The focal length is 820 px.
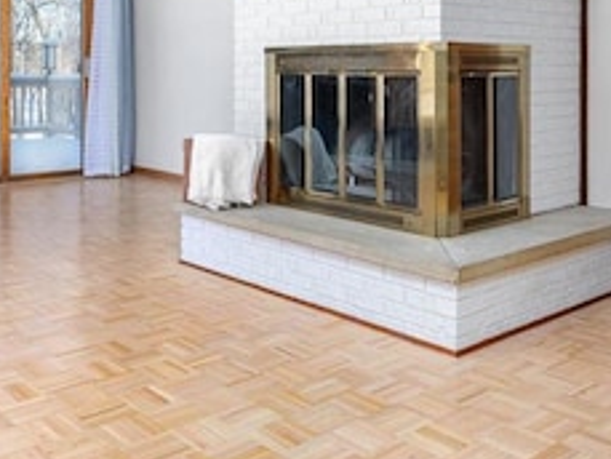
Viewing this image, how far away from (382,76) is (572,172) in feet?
3.95

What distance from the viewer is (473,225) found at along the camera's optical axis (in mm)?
3619

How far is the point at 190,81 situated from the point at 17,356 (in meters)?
4.47

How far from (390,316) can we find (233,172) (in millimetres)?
1283

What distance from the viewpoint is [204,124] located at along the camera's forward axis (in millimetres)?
7040

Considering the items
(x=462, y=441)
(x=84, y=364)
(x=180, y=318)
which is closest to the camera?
(x=462, y=441)

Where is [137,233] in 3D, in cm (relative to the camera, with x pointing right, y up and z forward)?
(-105, -1, 516)

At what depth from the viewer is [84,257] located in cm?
452

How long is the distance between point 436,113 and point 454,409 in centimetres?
129

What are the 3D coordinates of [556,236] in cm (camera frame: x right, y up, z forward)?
(105, -1, 353)

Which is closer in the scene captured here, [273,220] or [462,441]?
[462,441]

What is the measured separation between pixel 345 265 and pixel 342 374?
67 cm

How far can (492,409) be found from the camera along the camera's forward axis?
102 inches

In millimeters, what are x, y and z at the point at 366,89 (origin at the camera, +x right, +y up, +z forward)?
(280, 649, 3721)

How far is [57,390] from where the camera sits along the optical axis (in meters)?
2.70

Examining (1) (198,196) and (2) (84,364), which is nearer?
(2) (84,364)

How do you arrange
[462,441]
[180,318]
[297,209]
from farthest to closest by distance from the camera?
1. [297,209]
2. [180,318]
3. [462,441]

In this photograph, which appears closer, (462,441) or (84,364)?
(462,441)

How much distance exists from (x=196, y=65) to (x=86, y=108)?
50.5 inches

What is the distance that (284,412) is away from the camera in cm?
255

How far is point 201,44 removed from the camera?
273 inches

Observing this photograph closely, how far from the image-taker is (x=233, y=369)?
114 inches

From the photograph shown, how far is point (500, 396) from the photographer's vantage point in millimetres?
2679
